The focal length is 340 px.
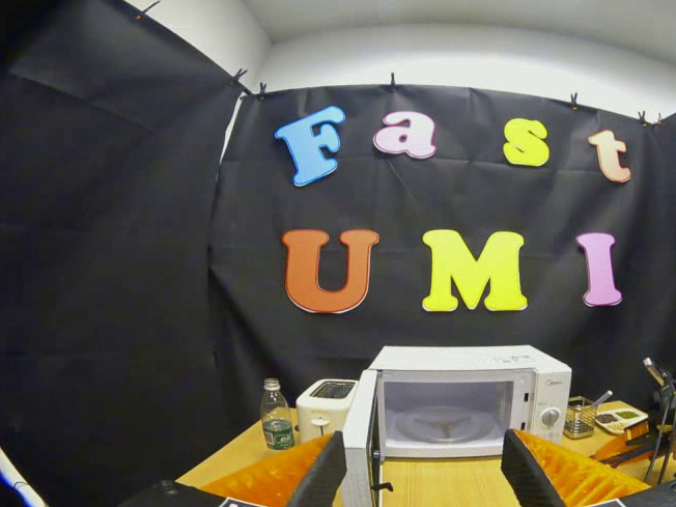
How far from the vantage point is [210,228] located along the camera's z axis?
1.07 meters

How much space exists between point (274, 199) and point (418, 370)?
0.81 meters

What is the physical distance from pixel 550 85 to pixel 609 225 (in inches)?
31.58

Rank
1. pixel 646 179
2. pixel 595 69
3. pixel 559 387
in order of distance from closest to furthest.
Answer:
1. pixel 559 387
2. pixel 646 179
3. pixel 595 69

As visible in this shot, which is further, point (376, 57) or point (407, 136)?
point (376, 57)

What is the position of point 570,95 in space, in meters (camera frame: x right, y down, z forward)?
(0.935, -0.854, 1.045)

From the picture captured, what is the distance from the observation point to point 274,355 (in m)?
0.99

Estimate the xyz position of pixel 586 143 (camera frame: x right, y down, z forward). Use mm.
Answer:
(916, -540, 966)

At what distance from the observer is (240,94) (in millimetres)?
1197

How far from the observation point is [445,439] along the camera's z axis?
0.55 meters

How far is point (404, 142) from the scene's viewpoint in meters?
1.11

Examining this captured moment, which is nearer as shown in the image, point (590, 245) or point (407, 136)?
point (590, 245)

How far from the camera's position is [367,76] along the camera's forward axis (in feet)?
4.15

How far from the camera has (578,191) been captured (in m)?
0.94

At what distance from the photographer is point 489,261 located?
962 millimetres

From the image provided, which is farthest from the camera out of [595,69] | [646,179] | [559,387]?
[595,69]

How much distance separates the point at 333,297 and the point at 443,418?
52.6cm

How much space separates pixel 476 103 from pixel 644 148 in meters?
0.78

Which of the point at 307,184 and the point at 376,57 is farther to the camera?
the point at 376,57

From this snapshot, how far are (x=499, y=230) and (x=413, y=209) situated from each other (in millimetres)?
294

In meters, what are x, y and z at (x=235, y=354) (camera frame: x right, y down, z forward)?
(-0.350, 0.351, 1.005)

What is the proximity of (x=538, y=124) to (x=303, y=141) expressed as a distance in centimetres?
89.1

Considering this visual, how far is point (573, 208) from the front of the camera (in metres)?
0.93
